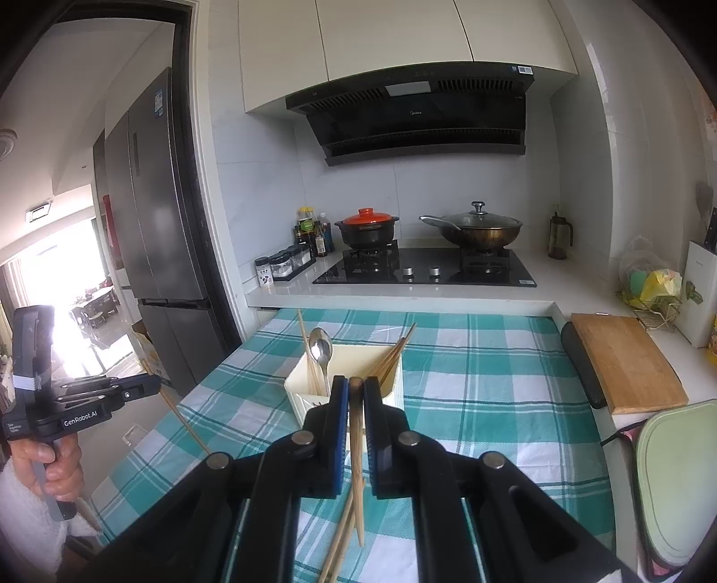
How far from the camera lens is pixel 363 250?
3.456ft

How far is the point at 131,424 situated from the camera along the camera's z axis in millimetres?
1575

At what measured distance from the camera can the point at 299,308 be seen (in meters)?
0.92

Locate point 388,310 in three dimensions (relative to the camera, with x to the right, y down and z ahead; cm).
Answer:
(10.2, 0.1, 80.4)

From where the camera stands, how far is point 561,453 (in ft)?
0.98

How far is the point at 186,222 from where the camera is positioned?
863 mm

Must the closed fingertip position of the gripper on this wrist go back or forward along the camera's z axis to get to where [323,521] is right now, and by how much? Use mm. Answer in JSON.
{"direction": "forward", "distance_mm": 165}

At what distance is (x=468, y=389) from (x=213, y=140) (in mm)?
1056

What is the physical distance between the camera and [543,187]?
922 millimetres

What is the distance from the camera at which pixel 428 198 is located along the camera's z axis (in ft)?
3.79

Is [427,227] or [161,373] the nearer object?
[427,227]

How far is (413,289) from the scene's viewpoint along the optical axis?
80.7 cm

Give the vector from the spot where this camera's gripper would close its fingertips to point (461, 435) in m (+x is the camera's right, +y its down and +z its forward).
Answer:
(0.176, 0.169, 0.265)

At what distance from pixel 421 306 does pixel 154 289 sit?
1.30 m

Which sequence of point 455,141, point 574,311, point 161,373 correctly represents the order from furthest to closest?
1. point 161,373
2. point 455,141
3. point 574,311

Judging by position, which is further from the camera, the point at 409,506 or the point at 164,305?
the point at 164,305

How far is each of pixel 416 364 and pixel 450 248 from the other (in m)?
0.75

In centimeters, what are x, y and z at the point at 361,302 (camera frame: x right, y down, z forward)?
(2.2, -2.3, 82.6)

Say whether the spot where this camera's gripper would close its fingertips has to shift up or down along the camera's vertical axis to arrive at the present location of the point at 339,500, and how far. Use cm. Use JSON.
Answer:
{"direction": "down", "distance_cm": 23.4}

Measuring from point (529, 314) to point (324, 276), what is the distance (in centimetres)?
71.8

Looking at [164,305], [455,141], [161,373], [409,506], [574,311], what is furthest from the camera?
[161,373]

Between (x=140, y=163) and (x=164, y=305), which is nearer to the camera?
(x=140, y=163)

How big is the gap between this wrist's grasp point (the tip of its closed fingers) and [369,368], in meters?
0.34

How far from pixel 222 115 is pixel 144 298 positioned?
1111 millimetres

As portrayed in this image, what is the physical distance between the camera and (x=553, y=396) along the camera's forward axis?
40.7 cm

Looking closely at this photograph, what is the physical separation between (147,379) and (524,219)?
135.5 centimetres

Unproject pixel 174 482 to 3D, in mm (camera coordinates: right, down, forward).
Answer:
(-322, 308, 342)
